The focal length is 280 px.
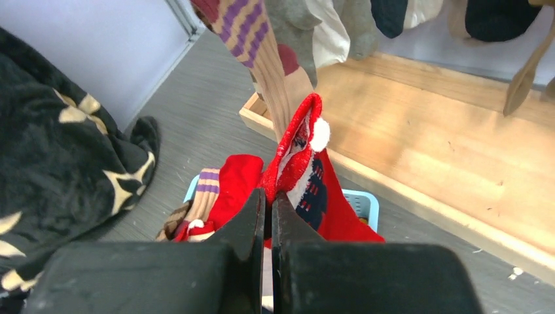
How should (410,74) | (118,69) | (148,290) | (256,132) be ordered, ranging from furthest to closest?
(118,69) > (256,132) > (410,74) > (148,290)

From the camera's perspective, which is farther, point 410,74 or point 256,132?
point 256,132

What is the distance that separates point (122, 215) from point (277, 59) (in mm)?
492

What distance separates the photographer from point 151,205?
0.581m

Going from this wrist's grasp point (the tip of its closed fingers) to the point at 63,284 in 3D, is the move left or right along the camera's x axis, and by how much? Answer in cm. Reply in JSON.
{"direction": "left", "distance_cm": 2.0}

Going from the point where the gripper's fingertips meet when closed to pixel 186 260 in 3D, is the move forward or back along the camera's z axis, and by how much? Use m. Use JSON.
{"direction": "back", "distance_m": 0.117}

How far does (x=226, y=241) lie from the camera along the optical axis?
0.080m

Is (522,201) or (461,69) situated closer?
(522,201)

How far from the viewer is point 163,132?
67.4 cm

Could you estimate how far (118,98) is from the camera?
0.770 m

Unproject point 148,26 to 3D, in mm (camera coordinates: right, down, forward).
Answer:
(-345, -370, 774)

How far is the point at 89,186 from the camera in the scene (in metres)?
0.520

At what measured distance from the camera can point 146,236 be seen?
0.549 metres

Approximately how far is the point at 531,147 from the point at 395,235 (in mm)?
241

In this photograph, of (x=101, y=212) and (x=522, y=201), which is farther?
(x=101, y=212)

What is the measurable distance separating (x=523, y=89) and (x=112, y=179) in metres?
0.697

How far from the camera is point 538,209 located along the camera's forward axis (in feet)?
1.240

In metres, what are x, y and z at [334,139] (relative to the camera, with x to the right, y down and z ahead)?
(0.112, -0.040, 0.523)

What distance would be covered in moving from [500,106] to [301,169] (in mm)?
475

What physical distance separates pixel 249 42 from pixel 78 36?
616 millimetres

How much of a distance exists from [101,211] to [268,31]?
490 mm

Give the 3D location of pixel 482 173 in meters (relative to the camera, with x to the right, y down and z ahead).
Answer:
(0.312, 0.020, 0.419)

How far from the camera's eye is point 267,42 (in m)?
0.266

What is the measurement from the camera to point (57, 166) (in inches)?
18.80

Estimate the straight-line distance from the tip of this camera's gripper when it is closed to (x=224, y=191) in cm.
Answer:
30.3

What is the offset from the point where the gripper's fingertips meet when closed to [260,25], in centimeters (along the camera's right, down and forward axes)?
(-0.9, -13.7, 9.9)

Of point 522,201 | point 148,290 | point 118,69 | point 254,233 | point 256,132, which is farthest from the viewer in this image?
point 118,69
